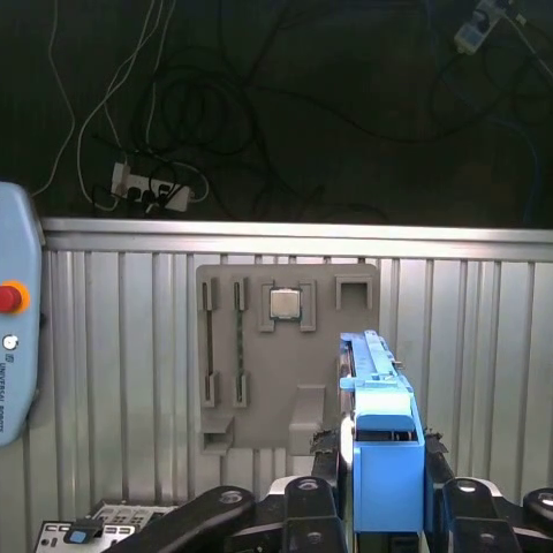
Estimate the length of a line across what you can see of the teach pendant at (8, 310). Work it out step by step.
True size ~ 28.7 cm
Opposite edges: (8, 183), (8, 442)
Size in pixels = 442 - 183 = 259 px
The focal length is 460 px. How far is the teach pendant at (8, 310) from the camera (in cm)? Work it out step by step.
Depth = focal length * true size / size in pixels = 460 * 28.7 / 259 = 51.0 cm
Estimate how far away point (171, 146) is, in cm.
132.9
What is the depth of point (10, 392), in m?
0.50
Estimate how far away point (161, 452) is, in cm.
54.4
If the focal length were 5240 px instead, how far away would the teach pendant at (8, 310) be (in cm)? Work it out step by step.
Depth = focal length * true size / size in pixels = 5240 * 28.7 / 259 = 580.6 cm
